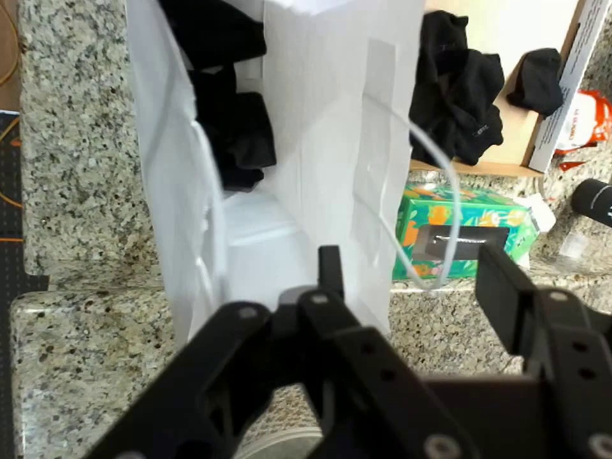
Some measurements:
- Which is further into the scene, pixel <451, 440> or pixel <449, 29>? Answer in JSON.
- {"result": "pixel <449, 29>"}
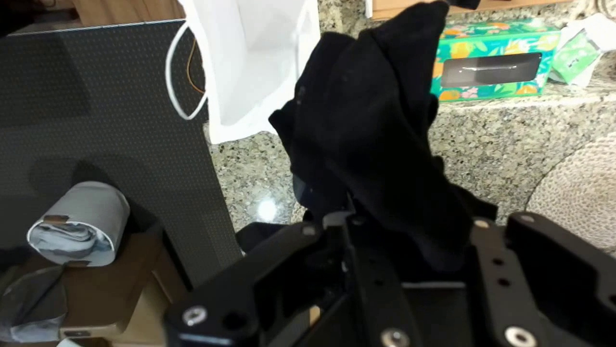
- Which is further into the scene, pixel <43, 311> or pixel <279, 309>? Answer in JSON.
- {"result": "pixel <43, 311>"}
